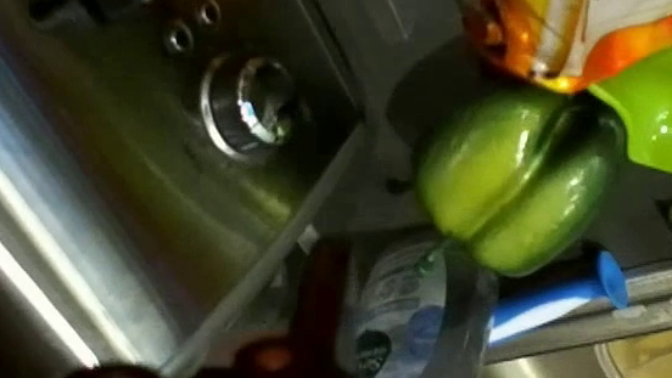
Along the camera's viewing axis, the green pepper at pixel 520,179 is 350mm out.
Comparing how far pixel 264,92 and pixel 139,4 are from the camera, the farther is pixel 264,92.
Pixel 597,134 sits 342mm from the camera.
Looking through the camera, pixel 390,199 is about 473mm away.
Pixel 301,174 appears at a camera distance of 363mm.
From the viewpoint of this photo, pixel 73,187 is 278mm away.
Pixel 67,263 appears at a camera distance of 277mm.
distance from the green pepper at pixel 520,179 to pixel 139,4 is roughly 158mm
